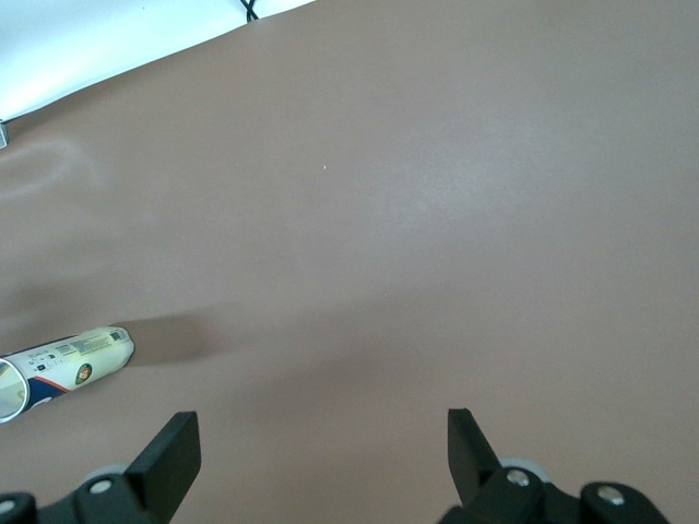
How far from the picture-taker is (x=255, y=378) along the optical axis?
26.11 inches

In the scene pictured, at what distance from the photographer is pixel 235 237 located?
0.65 metres

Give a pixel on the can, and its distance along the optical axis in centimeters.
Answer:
(61, 366), 52.9 centimeters

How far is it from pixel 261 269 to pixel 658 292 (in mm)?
575

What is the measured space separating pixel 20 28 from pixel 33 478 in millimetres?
717

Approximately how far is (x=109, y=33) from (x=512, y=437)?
0.85m

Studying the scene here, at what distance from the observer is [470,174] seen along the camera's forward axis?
1.998 feet

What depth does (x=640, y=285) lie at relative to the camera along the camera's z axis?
593 millimetres

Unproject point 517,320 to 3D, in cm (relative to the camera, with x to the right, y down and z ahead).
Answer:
(24.0, 8.3, 61.4)

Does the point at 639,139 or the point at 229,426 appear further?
the point at 229,426

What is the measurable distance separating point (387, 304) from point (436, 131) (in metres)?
0.26

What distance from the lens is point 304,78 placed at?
62.6 cm

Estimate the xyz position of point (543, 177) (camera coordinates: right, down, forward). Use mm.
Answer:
(272, -123, 598)

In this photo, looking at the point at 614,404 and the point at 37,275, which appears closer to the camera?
the point at 614,404

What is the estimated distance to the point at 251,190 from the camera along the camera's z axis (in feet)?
2.12

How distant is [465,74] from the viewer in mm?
601

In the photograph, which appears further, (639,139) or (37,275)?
(37,275)

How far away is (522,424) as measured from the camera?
2.043 feet
